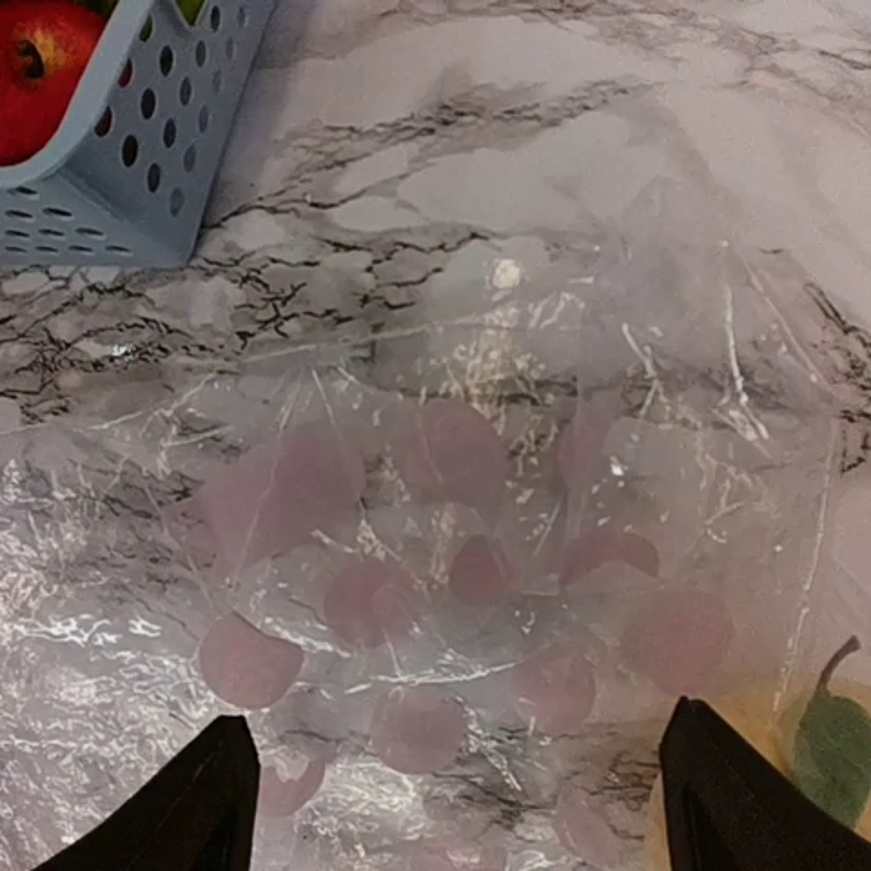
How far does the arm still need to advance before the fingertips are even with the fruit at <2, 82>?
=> 0.088 metres
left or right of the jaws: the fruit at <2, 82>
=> left
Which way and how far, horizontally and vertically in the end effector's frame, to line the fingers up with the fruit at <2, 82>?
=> 0.121 metres to the left, then 0.118 metres up
